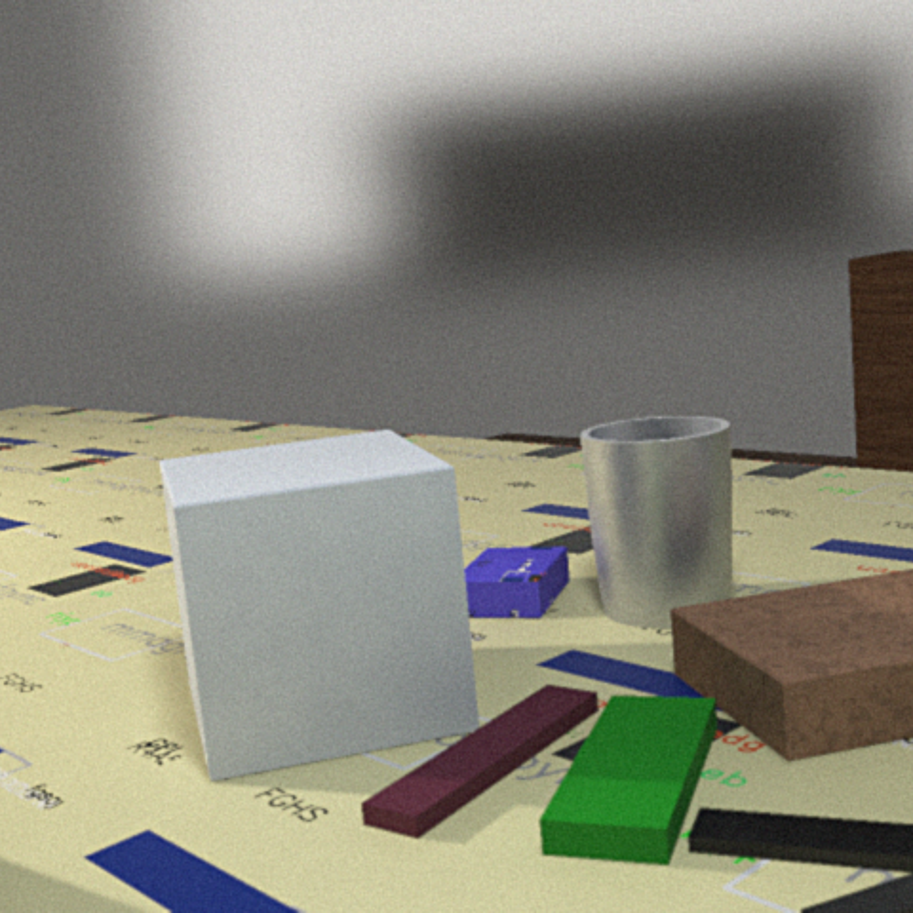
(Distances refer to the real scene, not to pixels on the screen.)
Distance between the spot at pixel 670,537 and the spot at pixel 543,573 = 3 in
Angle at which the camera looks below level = 10°
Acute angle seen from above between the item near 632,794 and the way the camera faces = 20°
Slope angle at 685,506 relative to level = 88°
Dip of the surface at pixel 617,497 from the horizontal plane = 88°
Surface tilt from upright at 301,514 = 0°
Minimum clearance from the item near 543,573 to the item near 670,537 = 1 in
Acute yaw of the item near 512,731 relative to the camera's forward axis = 36°
